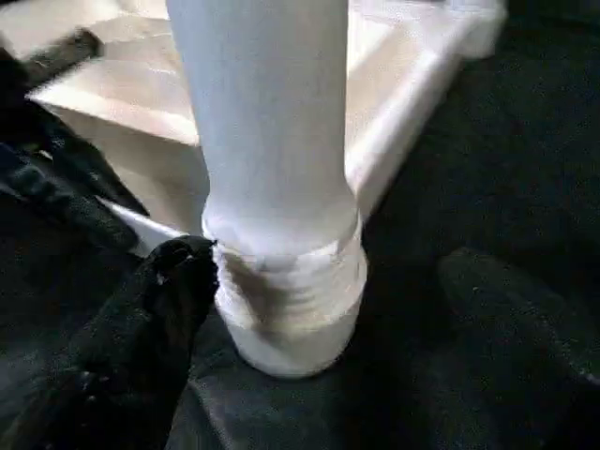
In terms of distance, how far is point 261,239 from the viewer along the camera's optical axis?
0.103 m

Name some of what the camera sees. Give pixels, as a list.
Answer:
- upright leg [268,123]

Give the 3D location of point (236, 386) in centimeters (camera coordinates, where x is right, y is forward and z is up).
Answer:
(-2.6, 15.2, -6.6)

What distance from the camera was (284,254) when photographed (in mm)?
105

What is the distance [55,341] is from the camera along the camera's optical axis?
169 millimetres

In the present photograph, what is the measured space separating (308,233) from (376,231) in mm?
114

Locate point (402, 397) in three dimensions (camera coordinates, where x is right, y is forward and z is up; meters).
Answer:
(0.041, 0.145, -0.067)

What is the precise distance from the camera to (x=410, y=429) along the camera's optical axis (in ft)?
0.448

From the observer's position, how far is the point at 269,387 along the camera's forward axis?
0.150 m

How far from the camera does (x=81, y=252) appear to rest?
8.41 inches

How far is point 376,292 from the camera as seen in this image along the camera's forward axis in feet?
0.592

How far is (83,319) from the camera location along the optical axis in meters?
0.178
